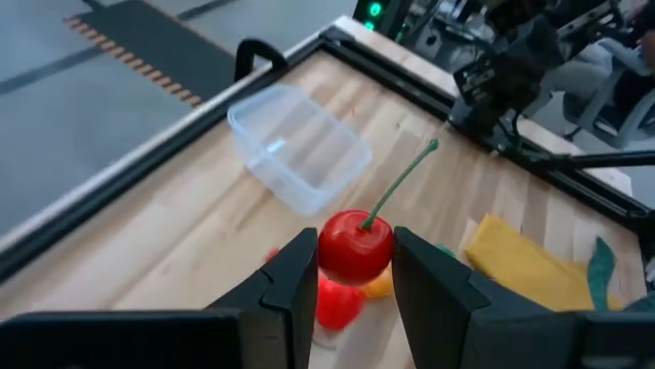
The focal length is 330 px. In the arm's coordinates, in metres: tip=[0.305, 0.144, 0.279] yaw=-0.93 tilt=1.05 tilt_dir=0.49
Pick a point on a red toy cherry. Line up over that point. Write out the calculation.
Red toy cherry: pixel (355, 246)
Spot straight below the gripper: (360, 245)
Offset right in the image: about -0.005 m
Offset up in the image: about -0.007 m
Image right, in the arm's axes = (cos(yaw), sin(yaw)) = (cos(-0.93), sin(-0.93)) = (0.598, -0.802)
Image up, in the arm's axes = (-sin(yaw), cos(yaw)) = (0.802, 0.598)
Move = offset right * image right + offset up * image up = -0.005 * (0.598, -0.802) + (-0.007) * (0.802, 0.598) = (-0.009, 0.000) m
New position = tip + move = (0.305, 0.144) + (-0.009, 0.000) = (0.296, 0.144) m
Length of the move = sqrt((-0.009)^2 + 0.000^2) = 0.009 m
Lined up before moving (within 0.02 m)? 0.009 < 0.02, so yes
